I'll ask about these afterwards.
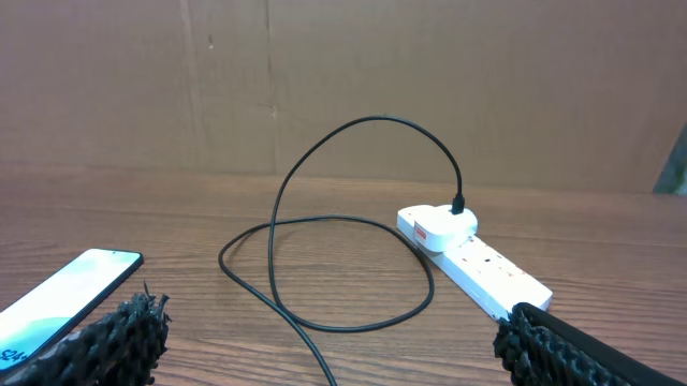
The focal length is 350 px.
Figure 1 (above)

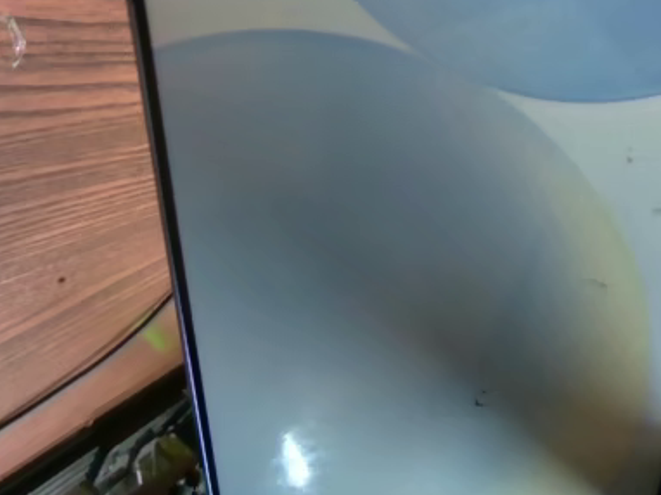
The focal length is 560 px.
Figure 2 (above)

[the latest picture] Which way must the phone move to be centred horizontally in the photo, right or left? left
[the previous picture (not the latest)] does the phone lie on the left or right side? left
